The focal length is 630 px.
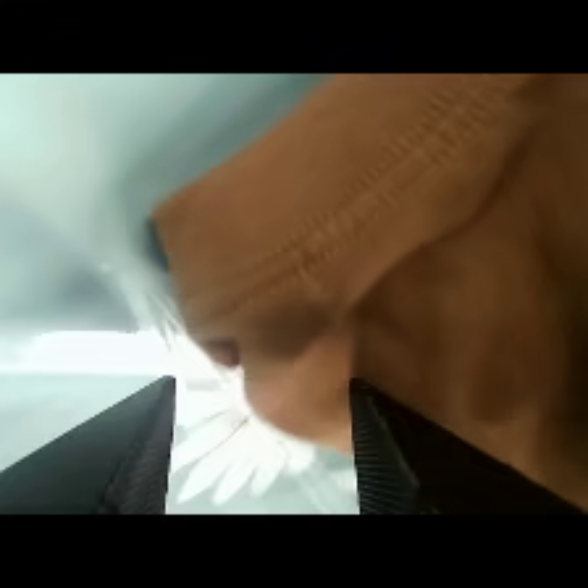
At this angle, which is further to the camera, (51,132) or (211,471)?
(211,471)

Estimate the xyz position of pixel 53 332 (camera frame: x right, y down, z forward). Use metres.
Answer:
(-0.056, 0.007, 0.162)

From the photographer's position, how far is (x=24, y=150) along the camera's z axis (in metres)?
0.13

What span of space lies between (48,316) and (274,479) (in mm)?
131

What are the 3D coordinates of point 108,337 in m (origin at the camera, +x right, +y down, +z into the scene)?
(-0.045, 0.009, 0.172)

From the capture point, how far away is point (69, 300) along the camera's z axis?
0.16 metres

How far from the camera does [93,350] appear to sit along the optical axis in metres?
0.17

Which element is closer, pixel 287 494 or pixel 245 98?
pixel 245 98

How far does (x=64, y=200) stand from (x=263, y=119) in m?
0.05

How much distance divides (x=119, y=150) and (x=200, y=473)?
0.13 m

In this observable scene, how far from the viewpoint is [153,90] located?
5.58 inches

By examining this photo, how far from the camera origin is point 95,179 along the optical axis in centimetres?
14.5

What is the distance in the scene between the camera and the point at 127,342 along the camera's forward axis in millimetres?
176

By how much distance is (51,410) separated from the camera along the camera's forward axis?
17.5 centimetres

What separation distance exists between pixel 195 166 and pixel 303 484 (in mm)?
163

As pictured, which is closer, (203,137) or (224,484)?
(203,137)

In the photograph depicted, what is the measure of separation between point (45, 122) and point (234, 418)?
0.399ft

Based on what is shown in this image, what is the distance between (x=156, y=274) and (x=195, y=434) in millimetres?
67

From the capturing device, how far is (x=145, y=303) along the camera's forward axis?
0.17 metres

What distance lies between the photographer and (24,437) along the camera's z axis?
175 mm

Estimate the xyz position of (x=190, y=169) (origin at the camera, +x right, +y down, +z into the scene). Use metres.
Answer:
(-0.021, -0.034, 0.158)
